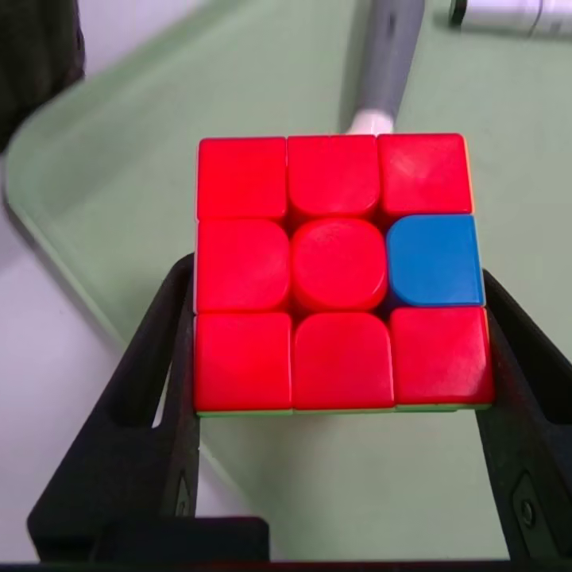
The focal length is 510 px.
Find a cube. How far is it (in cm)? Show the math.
Position in the image: (335, 271)
Edge pixels: (194, 277), (480, 270)
Apparent size = sqrt((480 - 194)**2 + (277 - 270)**2) = 286 px
True size ~ 6.0 cm
Depth = focal length * true size / apparent size = 510 * 6.0 / 286 = 10.7 cm
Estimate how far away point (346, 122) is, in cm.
22.5
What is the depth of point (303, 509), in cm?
17.5
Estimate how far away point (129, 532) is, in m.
0.065
